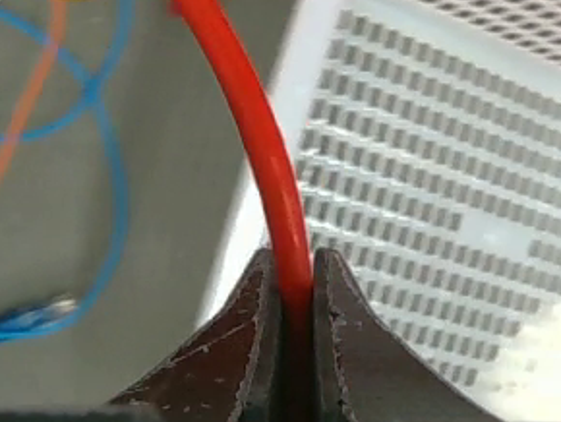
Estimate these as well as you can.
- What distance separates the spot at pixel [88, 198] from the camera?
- 344 millimetres.
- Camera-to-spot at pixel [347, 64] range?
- 377 millimetres.
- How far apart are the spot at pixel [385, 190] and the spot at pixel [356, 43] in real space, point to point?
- 77 millimetres.
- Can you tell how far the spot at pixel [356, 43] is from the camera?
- 378 millimetres.
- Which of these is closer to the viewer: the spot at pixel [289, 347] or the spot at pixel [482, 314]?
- The spot at pixel [289, 347].
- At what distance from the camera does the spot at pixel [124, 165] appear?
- 348 millimetres.
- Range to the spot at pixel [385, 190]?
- 393 millimetres.
